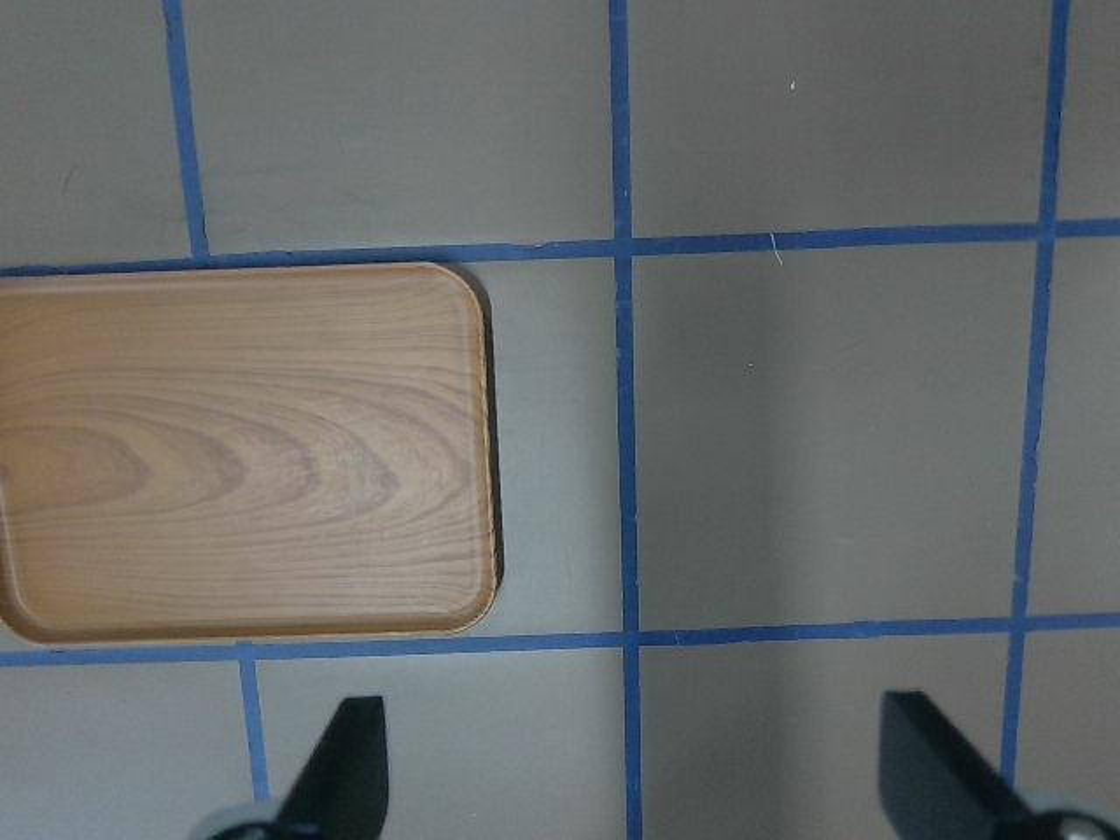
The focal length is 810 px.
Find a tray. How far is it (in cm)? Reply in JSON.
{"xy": [247, 454], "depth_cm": 48.2}
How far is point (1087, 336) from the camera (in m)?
0.470
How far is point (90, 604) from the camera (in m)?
0.499
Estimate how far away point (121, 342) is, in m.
0.470
